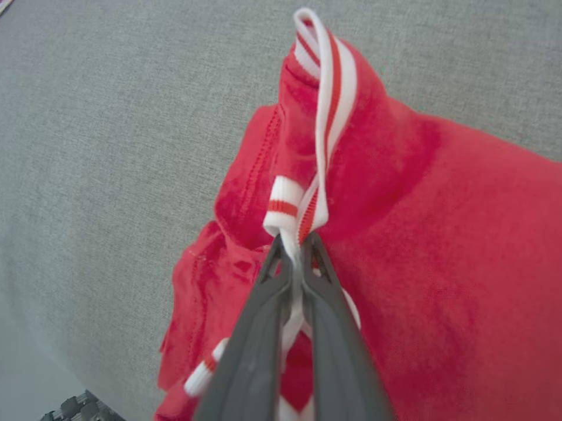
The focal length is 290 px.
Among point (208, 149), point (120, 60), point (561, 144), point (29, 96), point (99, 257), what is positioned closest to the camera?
point (561, 144)

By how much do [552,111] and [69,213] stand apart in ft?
0.946

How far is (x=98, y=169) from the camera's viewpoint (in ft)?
0.680

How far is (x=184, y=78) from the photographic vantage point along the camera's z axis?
192 millimetres

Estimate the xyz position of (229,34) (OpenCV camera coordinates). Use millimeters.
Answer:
(-31, -108, 186)

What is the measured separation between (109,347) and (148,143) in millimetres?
135

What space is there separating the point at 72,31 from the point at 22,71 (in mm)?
66

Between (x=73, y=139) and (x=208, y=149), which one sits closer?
(x=208, y=149)

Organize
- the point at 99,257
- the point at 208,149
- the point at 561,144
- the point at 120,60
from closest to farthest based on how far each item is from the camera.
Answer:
the point at 561,144
the point at 208,149
the point at 99,257
the point at 120,60

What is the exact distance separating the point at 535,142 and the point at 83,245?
26.6cm

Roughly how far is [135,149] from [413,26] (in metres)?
0.177

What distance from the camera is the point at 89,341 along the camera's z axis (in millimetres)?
198

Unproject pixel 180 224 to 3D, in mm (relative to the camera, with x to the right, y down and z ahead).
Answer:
(-58, 8, 174)

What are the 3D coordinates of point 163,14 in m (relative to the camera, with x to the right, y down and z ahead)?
(-0.081, -0.136, 0.214)

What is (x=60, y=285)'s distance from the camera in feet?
0.707

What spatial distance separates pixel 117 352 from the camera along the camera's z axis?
0.608 ft

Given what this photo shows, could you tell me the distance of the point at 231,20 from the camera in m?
0.189

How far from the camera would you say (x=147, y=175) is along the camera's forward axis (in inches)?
7.43

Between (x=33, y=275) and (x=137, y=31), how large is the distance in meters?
0.201

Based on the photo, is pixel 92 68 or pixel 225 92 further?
pixel 92 68

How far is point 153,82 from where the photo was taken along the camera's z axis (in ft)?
0.661

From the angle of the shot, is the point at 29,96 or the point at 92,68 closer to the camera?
the point at 92,68

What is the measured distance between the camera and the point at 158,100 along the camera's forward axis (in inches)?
7.72
